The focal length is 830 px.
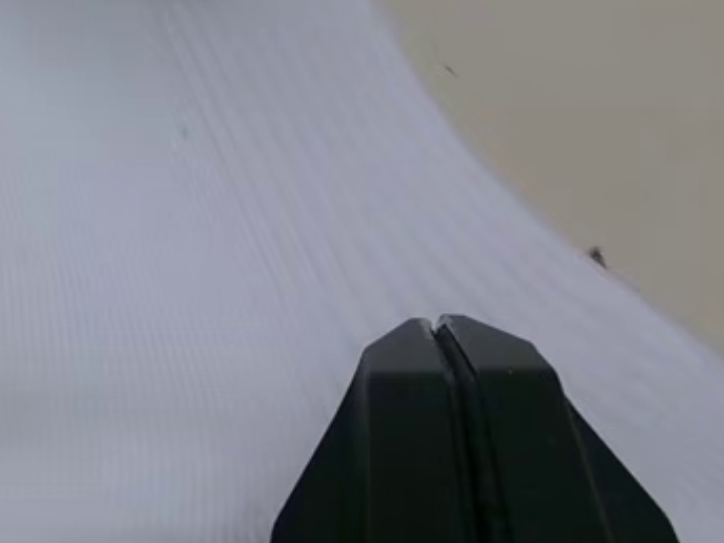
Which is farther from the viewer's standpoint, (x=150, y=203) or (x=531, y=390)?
(x=150, y=203)

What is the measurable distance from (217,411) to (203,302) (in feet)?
0.057

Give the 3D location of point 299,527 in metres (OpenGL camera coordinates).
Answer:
(-0.005, -0.020, -0.065)

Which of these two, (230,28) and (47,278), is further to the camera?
(230,28)

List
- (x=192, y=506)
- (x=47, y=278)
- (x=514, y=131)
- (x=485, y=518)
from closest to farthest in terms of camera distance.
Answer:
(x=485, y=518), (x=192, y=506), (x=47, y=278), (x=514, y=131)

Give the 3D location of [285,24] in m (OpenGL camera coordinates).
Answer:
(-0.013, 0.043, -0.142)

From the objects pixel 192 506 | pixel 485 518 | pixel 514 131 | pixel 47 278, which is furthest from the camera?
pixel 514 131

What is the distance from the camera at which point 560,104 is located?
134 millimetres

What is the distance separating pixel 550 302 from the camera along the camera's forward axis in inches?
4.35

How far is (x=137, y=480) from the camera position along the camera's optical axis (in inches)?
3.43

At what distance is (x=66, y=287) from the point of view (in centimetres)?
10.6

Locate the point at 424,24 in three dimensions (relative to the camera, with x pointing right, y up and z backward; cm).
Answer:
(1.1, 4.4, -14.5)

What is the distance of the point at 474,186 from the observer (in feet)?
0.401

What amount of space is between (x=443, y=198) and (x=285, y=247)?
2.4 centimetres

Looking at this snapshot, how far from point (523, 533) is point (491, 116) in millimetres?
84

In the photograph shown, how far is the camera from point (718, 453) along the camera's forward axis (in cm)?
9.6

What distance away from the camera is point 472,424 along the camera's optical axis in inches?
2.75

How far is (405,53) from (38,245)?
0.068 metres

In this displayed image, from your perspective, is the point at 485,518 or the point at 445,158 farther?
the point at 445,158

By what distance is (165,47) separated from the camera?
0.139 m

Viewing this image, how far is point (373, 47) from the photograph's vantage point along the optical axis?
0.462ft

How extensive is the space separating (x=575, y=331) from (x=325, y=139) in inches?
1.88
